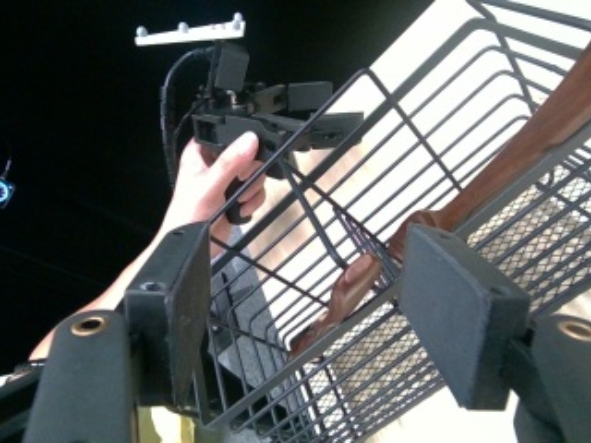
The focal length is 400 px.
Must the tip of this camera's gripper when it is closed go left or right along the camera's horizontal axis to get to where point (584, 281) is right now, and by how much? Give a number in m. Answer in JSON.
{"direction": "right", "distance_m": 0.133}

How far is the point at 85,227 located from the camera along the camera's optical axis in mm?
1143

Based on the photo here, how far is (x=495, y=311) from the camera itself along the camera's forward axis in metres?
0.07

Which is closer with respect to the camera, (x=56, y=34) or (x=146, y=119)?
(x=56, y=34)

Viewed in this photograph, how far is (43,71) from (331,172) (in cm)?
79.0

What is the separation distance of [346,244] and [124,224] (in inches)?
41.10

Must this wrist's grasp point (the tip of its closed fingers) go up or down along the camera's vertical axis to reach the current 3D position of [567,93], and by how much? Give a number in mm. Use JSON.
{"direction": "up", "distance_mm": 43}

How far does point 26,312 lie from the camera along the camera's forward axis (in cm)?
103.7

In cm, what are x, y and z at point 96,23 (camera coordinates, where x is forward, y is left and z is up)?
(80.6, 41.4, 41.5)

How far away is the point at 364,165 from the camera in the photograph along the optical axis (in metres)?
0.37

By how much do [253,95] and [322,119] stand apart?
0.08 metres

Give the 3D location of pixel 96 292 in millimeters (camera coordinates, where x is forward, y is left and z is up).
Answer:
(1151, 590, -211)

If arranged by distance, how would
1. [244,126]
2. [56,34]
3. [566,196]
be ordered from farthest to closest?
1. [56,34]
2. [244,126]
3. [566,196]

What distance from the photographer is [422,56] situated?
0.39 meters

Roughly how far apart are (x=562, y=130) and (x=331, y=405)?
0.22 m

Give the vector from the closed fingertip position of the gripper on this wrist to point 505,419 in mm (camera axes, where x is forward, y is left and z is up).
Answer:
(103, -108, -97)

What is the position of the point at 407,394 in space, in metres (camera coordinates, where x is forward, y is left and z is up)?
(0.232, -0.063, -0.098)

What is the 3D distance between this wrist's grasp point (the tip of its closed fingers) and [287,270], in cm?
26.8

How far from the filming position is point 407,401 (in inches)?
8.73

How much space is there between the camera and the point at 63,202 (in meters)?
1.10

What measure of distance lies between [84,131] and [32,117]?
0.12 meters

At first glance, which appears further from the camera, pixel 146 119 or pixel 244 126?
pixel 146 119

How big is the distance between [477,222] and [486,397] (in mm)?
75

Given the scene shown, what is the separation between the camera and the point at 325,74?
1.04m

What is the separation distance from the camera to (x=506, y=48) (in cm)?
18.6

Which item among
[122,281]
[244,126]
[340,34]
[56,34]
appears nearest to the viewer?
[244,126]
